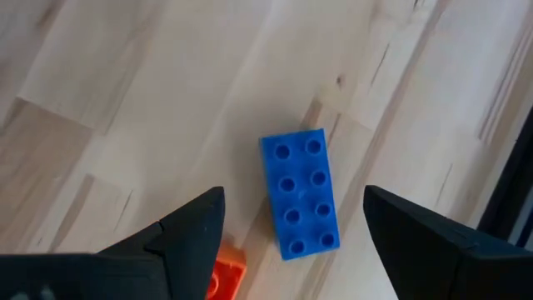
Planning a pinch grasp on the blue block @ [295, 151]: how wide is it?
0.033 m
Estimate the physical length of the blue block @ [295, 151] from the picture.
0.063 m
